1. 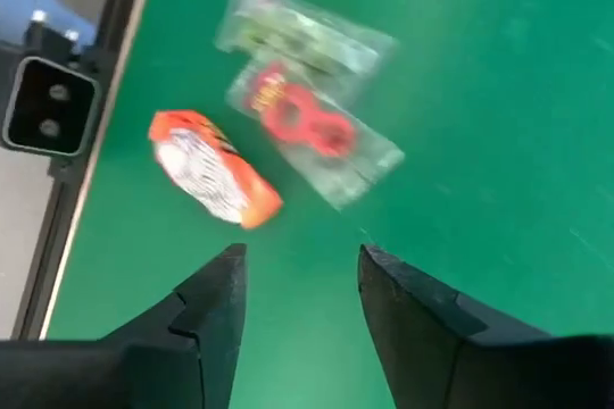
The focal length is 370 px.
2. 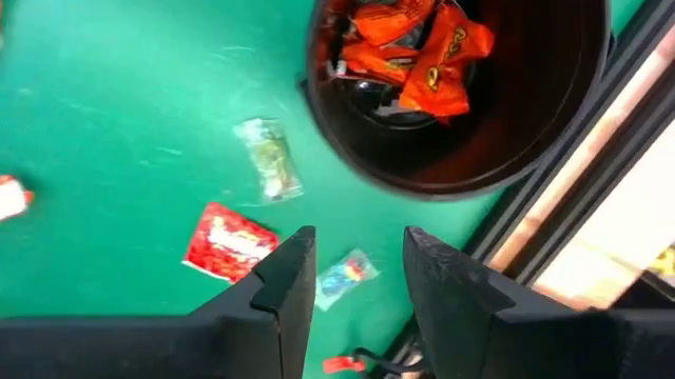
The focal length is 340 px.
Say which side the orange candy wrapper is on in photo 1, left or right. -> left
